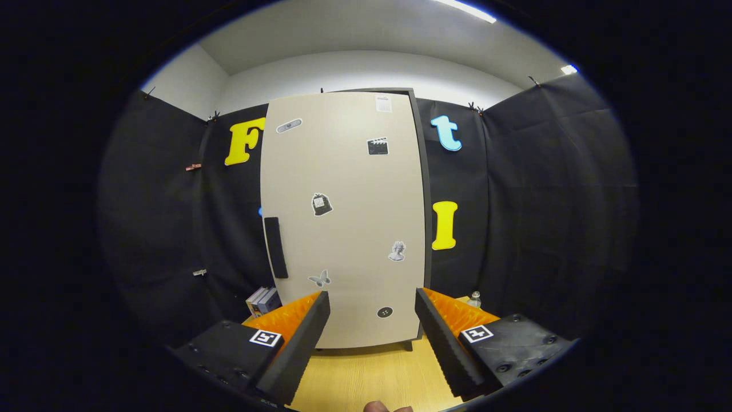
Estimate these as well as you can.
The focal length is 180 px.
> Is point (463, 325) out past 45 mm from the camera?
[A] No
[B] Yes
B
